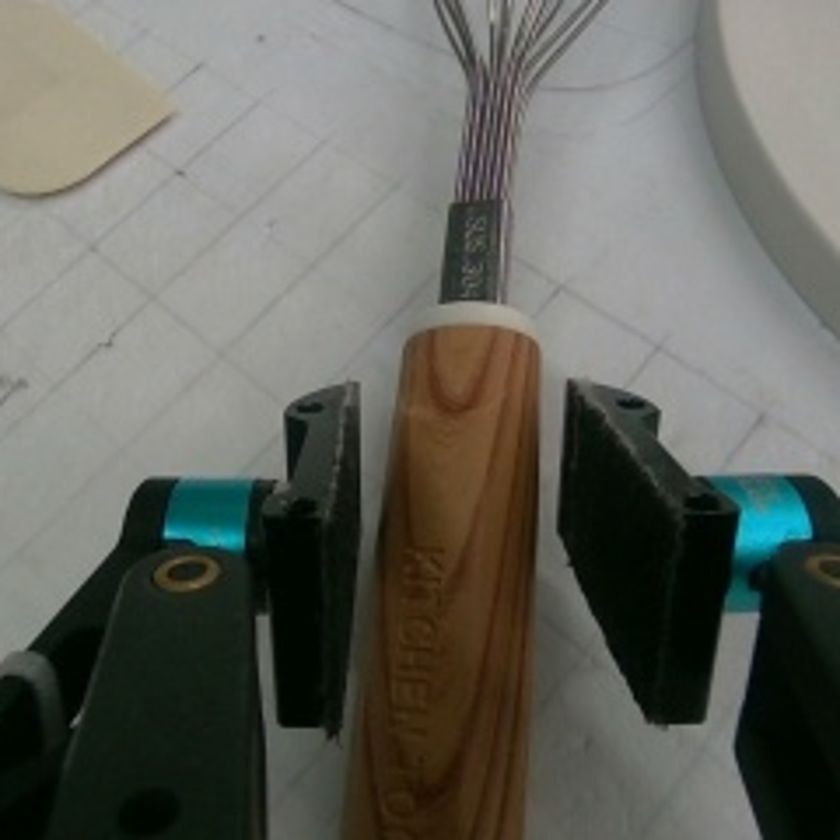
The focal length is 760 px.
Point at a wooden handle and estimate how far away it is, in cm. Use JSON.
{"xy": [439, 761], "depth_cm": 7.5}
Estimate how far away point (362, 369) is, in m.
0.13
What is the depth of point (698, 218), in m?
0.14
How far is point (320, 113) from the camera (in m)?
0.16
